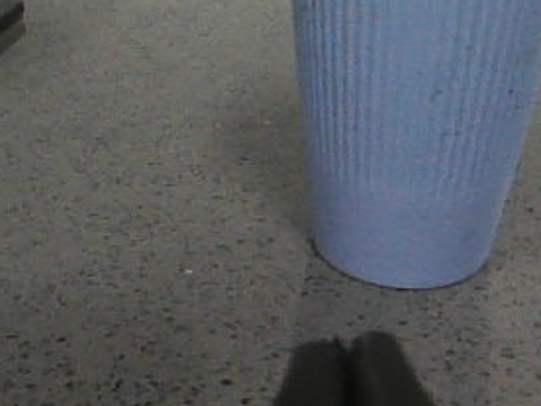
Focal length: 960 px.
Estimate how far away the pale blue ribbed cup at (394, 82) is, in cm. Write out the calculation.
Physical span ≈ 6.6 cm
Edge pixels: (298, 82), (540, 82)
Span in pixels = 540 - 298 = 242 px
Distance = focal length * physical span / span in pixels = 960 * 6.6 / 242 = 26.2 cm
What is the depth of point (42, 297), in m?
0.27
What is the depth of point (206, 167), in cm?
34.5
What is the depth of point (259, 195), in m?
0.33
